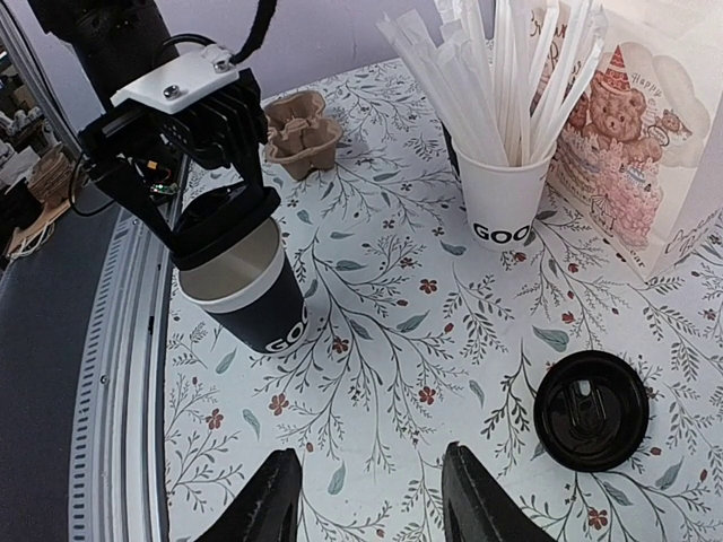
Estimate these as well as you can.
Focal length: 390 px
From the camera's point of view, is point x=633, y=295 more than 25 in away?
no
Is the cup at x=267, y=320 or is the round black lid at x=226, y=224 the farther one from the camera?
the cup
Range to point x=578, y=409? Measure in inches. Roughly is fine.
9 in
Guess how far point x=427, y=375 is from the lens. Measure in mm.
294 mm
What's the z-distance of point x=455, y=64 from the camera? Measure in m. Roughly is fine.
0.21 m
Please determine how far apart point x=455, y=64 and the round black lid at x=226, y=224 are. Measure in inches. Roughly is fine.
7 in
